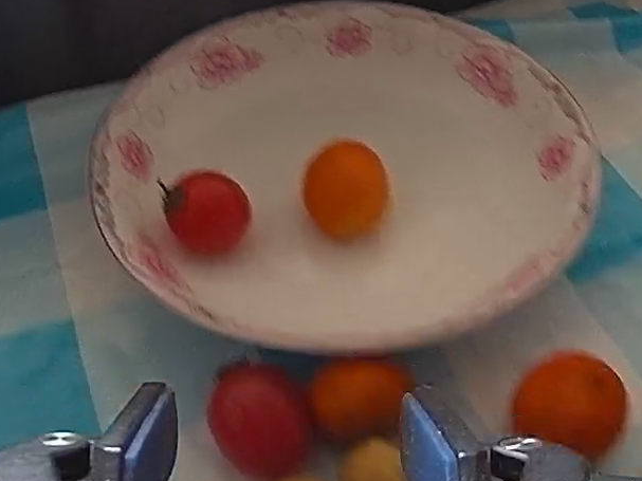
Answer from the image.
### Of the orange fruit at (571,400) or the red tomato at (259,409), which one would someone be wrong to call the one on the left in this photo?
the orange fruit

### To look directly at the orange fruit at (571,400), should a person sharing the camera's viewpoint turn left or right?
right

